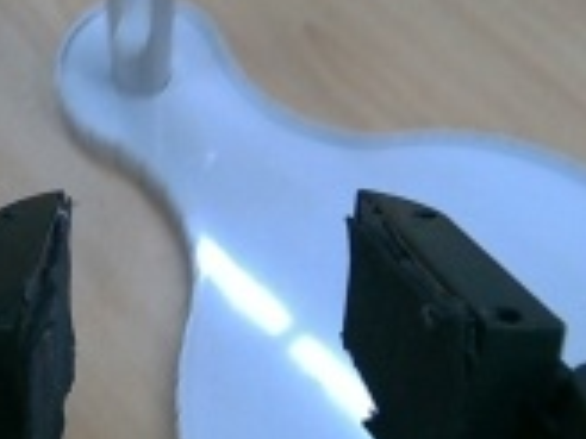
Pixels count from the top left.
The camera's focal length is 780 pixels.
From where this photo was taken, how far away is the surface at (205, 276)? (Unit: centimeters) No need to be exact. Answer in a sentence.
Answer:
The depth of the surface at (205, 276) is 24 cm.
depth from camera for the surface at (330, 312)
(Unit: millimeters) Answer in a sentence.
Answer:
Seen from the camera, the surface at (330, 312) lies at a depth of 244 mm.
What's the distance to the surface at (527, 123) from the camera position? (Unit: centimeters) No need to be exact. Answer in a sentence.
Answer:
The distance from the camera to the surface at (527, 123) is 29 cm.
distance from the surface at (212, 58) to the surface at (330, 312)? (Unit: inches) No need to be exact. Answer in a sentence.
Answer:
Measured point to point, the surface at (212, 58) and the surface at (330, 312) are 4 in apart.
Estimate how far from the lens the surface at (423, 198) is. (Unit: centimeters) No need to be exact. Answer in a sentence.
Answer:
The surface at (423, 198) sits 26 cm from the camera.
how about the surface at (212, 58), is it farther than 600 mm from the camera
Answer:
no
